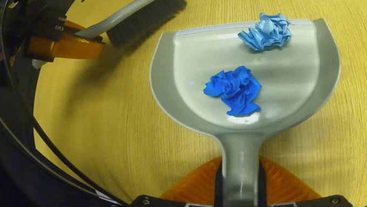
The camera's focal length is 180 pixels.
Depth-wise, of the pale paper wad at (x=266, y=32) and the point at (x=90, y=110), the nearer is the pale paper wad at (x=266, y=32).
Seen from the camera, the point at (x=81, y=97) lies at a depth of 30.4 centimeters.
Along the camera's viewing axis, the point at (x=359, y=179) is 10.5 centimeters out.
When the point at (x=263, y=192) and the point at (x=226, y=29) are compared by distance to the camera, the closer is the point at (x=263, y=192).
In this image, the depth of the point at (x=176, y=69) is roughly 21.1 centimeters.
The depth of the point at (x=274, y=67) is 16.5 centimeters.
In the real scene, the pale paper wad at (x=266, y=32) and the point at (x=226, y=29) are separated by 5.6 centimeters, point to point.
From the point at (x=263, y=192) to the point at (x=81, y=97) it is 33.5 centimeters.
